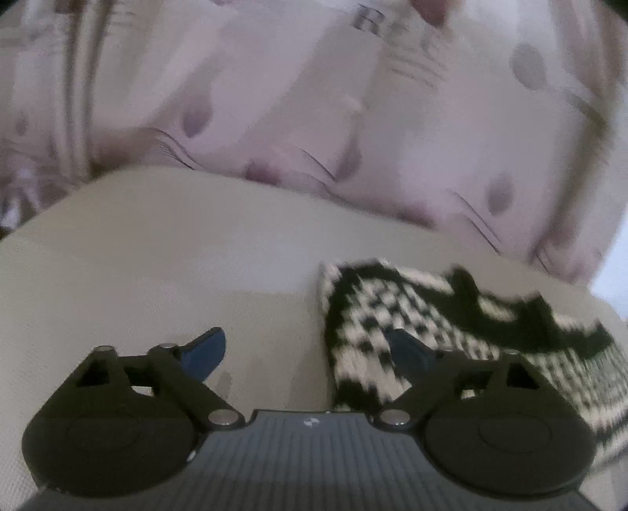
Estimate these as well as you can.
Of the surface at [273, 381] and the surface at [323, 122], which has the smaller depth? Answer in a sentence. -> Of the surface at [273, 381] and the surface at [323, 122], the lower depth value goes to the surface at [273, 381].
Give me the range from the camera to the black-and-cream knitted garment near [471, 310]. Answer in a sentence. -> Seen from the camera, the black-and-cream knitted garment near [471, 310] lies at a depth of 280 mm.
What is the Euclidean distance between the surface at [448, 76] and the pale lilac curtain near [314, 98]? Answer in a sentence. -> A straight line from the surface at [448, 76] to the pale lilac curtain near [314, 98] would be 199 mm long.
